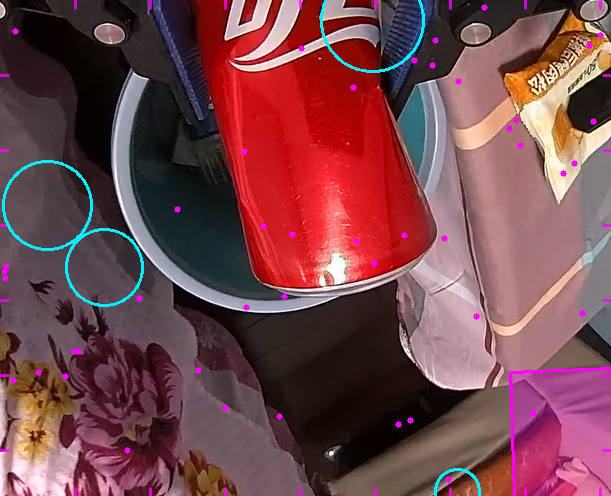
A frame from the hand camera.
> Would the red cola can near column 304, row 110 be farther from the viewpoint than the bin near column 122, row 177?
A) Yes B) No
B
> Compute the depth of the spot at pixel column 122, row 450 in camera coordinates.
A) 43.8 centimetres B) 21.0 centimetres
B
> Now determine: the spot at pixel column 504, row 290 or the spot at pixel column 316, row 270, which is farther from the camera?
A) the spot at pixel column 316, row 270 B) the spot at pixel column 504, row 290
B
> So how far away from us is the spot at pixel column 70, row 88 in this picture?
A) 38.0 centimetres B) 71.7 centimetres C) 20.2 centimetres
A
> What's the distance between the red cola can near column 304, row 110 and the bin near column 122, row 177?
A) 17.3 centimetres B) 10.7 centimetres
A
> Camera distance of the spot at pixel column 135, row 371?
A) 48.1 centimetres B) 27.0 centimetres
B
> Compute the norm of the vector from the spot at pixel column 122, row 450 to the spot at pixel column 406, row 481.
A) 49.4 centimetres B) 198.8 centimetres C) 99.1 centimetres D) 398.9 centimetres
C
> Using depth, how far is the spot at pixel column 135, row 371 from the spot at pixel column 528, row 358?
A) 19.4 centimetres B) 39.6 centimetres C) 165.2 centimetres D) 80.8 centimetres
B
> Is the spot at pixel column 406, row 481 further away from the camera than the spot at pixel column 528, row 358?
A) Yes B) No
A
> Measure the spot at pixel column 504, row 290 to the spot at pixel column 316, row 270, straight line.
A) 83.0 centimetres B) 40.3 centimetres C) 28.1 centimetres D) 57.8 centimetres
C
